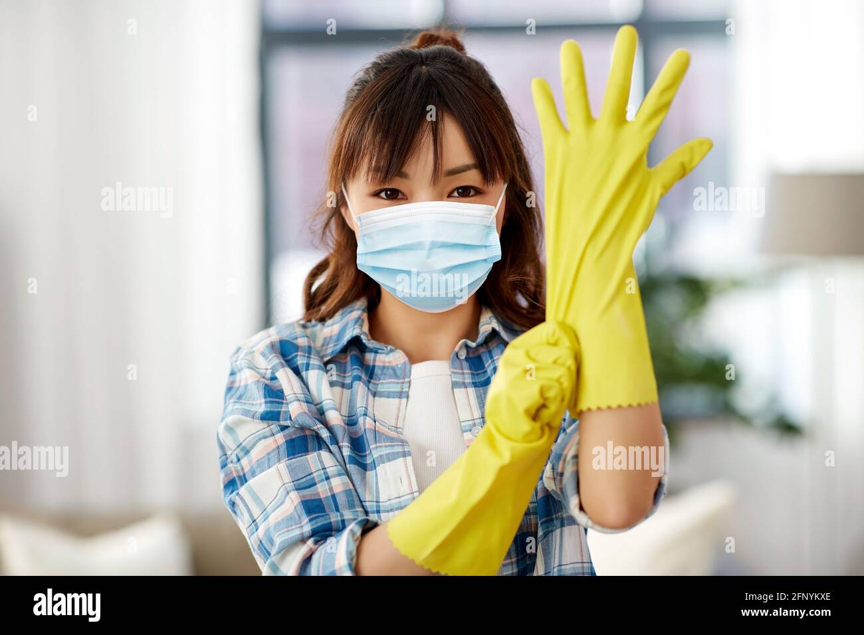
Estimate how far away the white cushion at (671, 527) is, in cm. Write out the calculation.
Edges: (588, 534), (723, 534)
Real size ~ 32.6 cm
Apparent size = 723 - 588 = 135 px
Focal length ~ 740 px
Depth = focal length * real size / apparent size = 740 * 32.6 / 135 = 178.7 cm
